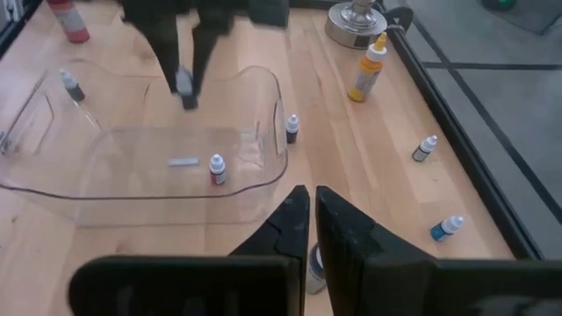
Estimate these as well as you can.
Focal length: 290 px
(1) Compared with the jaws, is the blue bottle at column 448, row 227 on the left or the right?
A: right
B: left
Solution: A: right
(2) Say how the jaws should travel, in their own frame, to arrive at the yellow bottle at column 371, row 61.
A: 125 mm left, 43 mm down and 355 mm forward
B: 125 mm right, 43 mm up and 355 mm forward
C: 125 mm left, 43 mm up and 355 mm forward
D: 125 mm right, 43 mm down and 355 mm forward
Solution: B: 125 mm right, 43 mm up and 355 mm forward
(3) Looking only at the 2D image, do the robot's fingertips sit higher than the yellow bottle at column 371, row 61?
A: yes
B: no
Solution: B: no
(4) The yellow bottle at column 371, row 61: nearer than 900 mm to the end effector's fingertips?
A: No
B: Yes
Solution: B: Yes
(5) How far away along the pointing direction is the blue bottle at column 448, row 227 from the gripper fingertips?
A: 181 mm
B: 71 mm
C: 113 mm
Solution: A: 181 mm
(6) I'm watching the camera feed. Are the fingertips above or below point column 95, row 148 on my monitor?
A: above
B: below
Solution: B: below
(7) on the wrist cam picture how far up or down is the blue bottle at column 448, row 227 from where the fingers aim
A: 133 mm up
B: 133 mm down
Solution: B: 133 mm down
